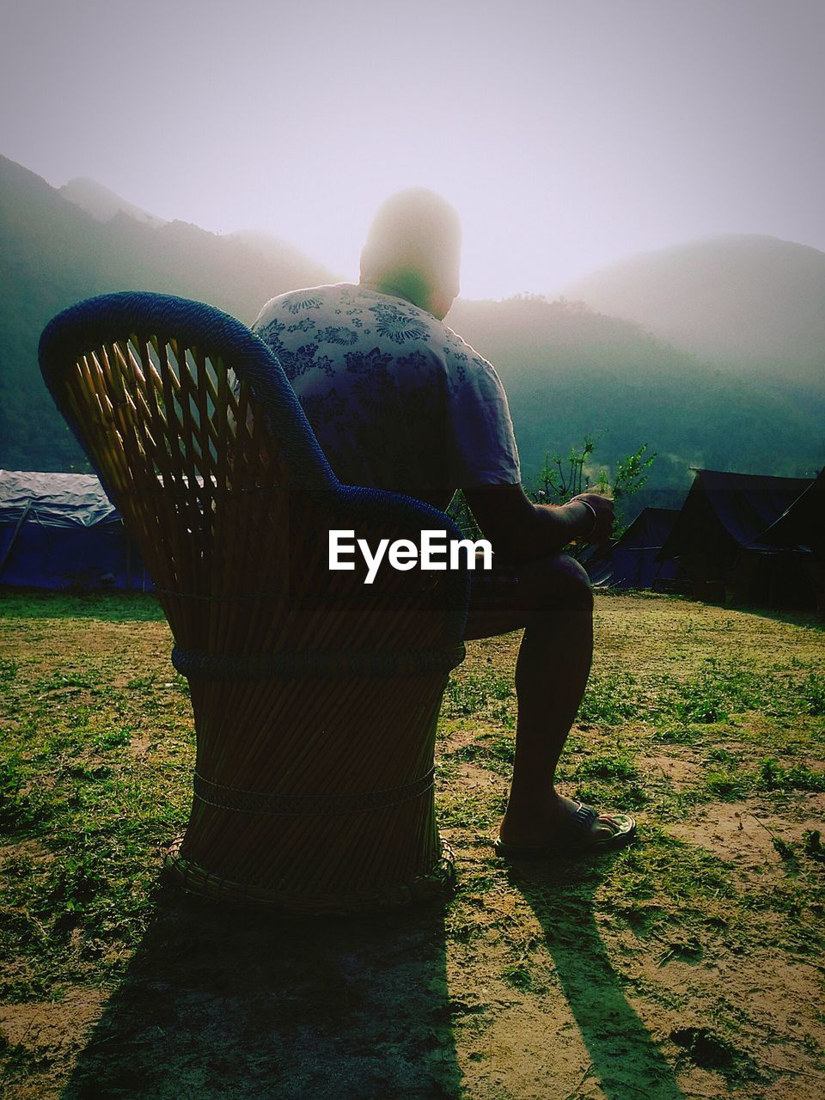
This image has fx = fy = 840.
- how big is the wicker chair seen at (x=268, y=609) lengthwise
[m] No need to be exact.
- It's about 1.07 m long.
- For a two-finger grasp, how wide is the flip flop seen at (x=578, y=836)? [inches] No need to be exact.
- That'd be about 4 in.
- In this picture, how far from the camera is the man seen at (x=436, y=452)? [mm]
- 1496 mm.
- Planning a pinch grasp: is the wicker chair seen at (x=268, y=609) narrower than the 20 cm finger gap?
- No.
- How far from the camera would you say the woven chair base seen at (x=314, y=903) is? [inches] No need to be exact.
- Looks like 54 in.
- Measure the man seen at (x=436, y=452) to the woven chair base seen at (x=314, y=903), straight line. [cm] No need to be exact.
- Best guess: 79 cm.
